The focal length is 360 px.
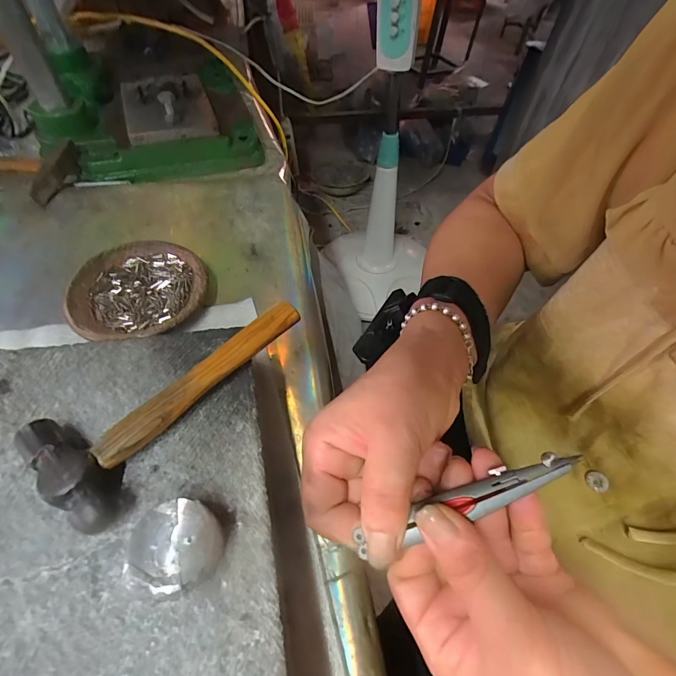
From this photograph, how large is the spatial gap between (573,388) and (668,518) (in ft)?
0.269

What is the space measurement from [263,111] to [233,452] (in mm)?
617

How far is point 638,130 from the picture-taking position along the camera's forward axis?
0.196 m

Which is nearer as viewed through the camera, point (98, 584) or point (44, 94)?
point (98, 584)

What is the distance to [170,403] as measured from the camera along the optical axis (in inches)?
7.51

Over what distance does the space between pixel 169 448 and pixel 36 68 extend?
0.475 metres

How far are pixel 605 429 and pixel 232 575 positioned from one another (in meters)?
0.233

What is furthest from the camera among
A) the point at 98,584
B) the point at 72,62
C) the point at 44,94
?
the point at 72,62

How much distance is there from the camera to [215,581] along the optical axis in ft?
0.526

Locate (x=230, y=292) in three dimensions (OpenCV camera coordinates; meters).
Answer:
(-0.099, -0.042, 0.335)

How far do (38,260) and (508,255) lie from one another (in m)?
0.428

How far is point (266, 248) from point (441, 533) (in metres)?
0.300

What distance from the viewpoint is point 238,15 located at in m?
1.508

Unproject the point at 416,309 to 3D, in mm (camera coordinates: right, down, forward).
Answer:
(51, -19, 234)

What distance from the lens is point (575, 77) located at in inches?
28.23

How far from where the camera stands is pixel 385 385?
18.5 cm

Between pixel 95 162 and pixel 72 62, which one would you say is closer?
pixel 95 162

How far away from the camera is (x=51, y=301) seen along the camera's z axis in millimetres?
319

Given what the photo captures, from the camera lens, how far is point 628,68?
0.650 ft

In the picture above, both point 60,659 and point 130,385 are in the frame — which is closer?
point 60,659

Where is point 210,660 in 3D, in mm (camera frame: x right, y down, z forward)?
(-51, 129, 145)

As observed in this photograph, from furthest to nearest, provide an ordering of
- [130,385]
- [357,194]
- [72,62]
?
[357,194] > [72,62] > [130,385]

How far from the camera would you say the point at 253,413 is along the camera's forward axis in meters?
0.206
